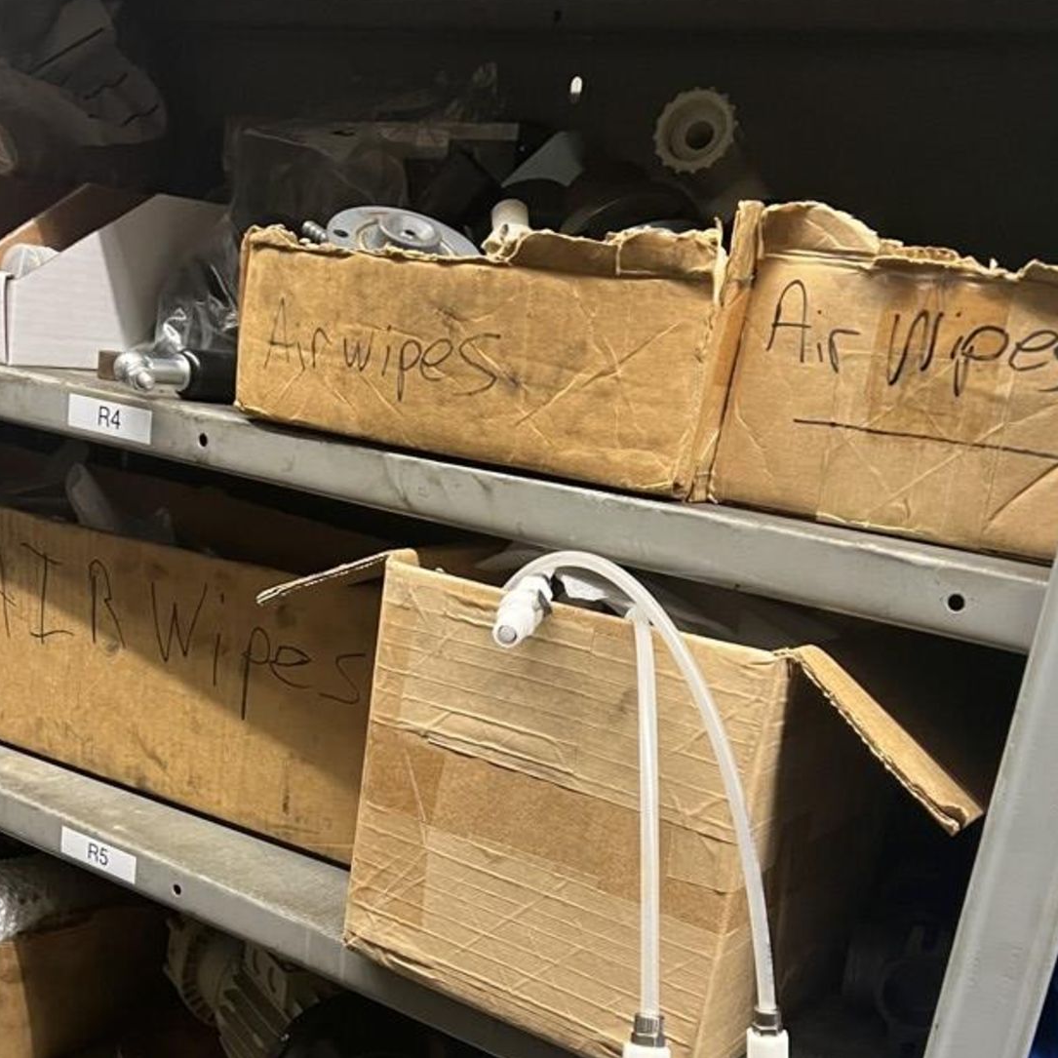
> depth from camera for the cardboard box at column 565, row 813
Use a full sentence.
In this image, the depth of the cardboard box at column 565, row 813 is roughly 106.5 centimeters.
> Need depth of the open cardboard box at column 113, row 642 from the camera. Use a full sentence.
The camera sees the open cardboard box at column 113, row 642 at a depth of 135.8 centimeters.
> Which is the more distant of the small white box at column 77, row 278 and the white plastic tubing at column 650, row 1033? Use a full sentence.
Comparing the small white box at column 77, row 278 with the white plastic tubing at column 650, row 1033, the object at greater depth is the small white box.
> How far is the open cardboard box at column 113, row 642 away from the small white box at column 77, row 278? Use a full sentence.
Taking depth into account, the open cardboard box at column 113, row 642 and the small white box at column 77, row 278 are 26.0 centimeters apart.
